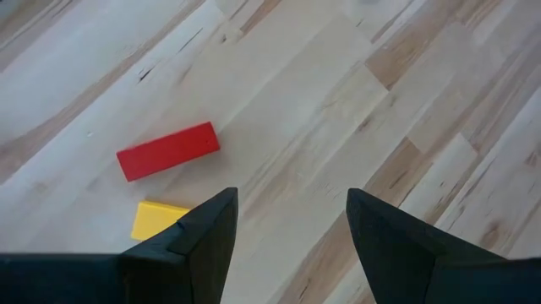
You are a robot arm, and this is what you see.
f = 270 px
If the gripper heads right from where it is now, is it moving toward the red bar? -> no
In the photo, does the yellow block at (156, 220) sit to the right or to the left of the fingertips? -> left
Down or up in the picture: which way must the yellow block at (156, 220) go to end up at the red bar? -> up
